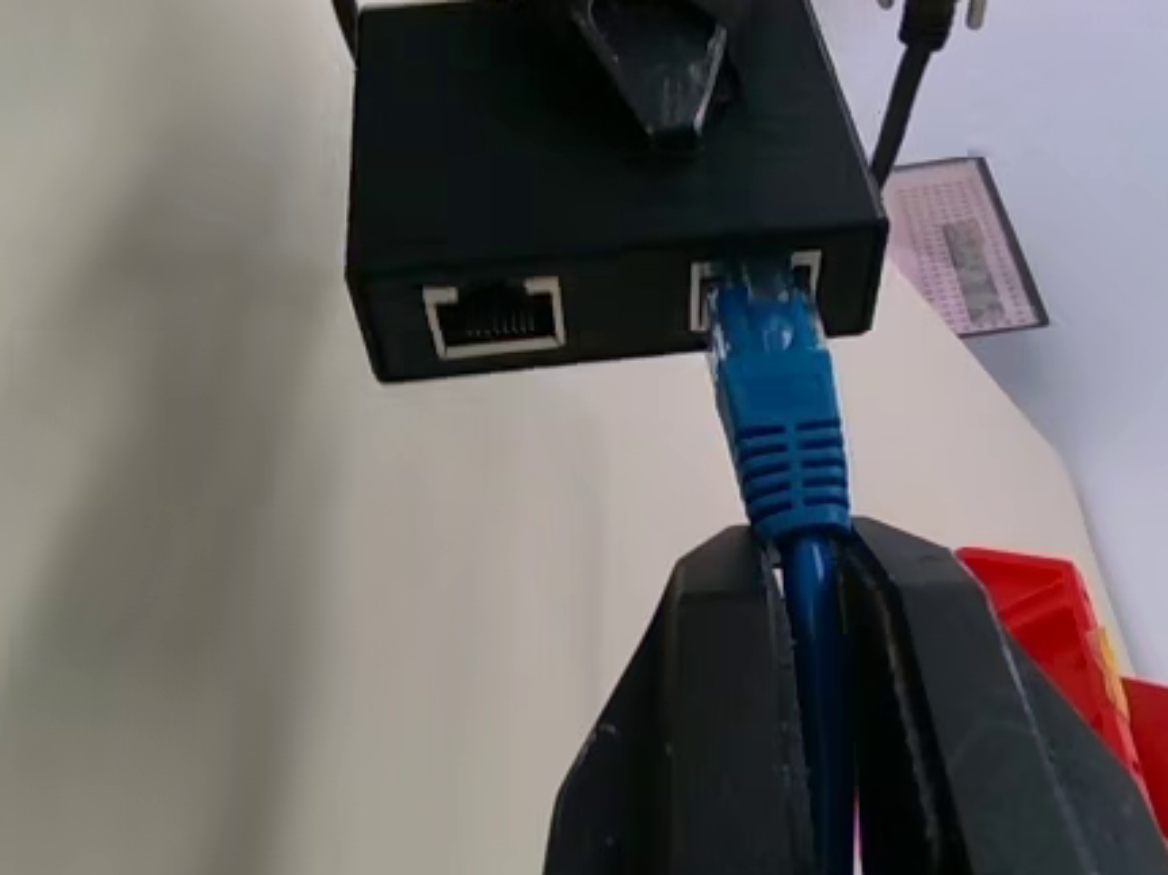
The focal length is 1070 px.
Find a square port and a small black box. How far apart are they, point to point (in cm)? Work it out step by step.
Square port: pixel (486, 318), depth ≈ 11.4 cm
Small black box: pixel (524, 231), depth ≈ 10.7 cm
Gap in the image plane ≈ 0.9 cm
Depth gap = 11.4 − 10.7 = 0.7 cm
Total distance = √(gap in the image plane² + depth gap²) = √(0.9² + 0.7²) = 1.1 cm
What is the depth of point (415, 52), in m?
0.123
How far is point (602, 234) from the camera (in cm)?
10.7
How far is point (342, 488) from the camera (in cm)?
23.5
